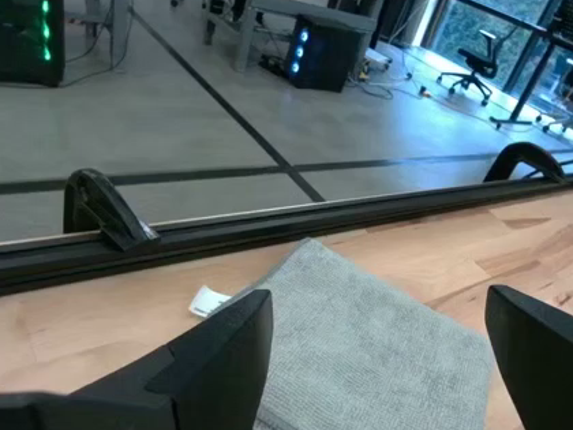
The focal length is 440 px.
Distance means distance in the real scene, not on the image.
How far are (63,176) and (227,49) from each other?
7.289 ft

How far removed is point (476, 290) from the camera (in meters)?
0.368

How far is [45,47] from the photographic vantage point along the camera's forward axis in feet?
7.475

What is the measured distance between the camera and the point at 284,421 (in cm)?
21.4

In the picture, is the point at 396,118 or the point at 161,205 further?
the point at 396,118

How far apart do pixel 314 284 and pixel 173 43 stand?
3486 mm

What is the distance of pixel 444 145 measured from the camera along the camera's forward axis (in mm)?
3168

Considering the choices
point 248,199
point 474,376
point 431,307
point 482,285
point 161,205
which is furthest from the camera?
point 248,199

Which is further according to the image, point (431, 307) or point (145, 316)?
point (431, 307)

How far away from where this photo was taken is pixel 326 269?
31.5 cm

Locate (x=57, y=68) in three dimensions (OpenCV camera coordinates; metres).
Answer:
(-1.130, -0.726, 2.359)

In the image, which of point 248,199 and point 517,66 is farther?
point 517,66

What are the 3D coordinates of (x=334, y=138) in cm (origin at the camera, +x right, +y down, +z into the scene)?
(30.2, -46.7, 271.6)

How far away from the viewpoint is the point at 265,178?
2091mm

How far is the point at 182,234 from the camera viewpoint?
0.315 metres

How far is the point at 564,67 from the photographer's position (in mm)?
3955

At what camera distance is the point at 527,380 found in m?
0.080

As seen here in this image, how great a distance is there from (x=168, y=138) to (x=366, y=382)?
208.8 cm

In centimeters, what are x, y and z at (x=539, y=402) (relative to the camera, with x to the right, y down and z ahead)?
(4.7, 3.5, 7.6)

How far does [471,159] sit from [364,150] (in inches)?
37.19

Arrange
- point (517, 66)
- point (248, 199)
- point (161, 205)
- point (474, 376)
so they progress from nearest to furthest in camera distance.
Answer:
point (474, 376) → point (161, 205) → point (248, 199) → point (517, 66)

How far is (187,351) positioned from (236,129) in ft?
8.044

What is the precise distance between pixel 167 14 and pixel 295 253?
162.23 inches
